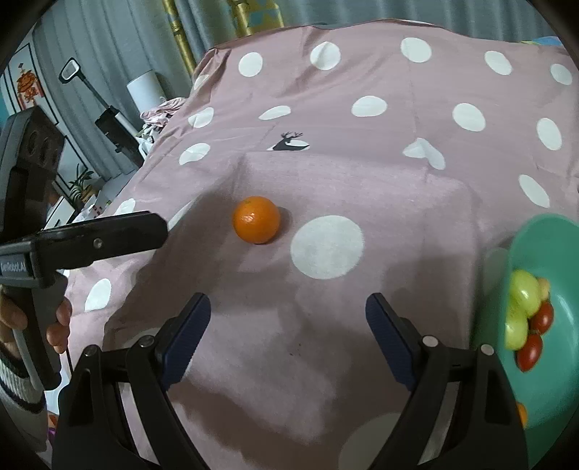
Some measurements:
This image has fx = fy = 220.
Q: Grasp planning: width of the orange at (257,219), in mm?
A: 47 millimetres
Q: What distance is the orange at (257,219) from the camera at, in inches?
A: 7.9 inches
